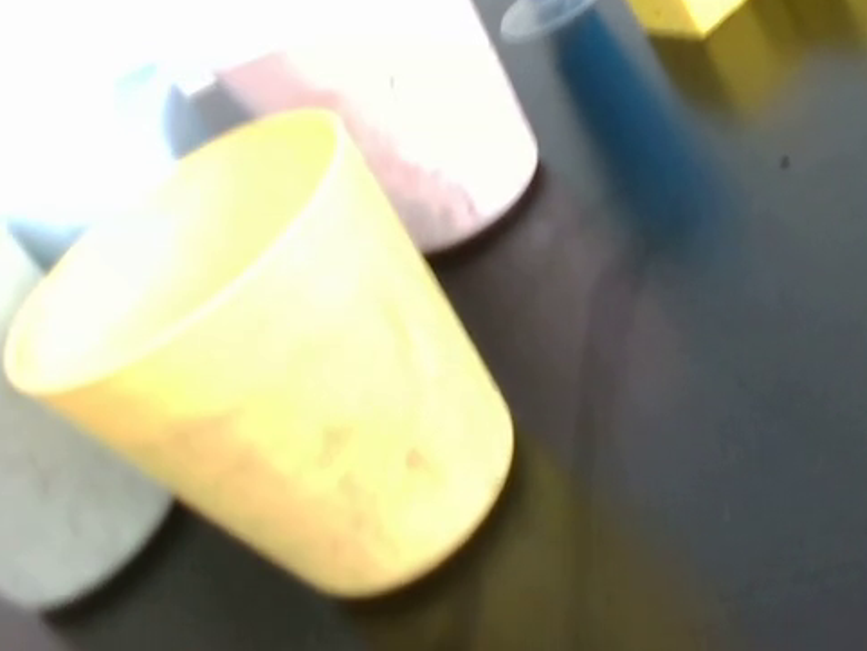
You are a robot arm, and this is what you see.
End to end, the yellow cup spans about 4.0 inches.
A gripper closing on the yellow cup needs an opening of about 2.6 inches.
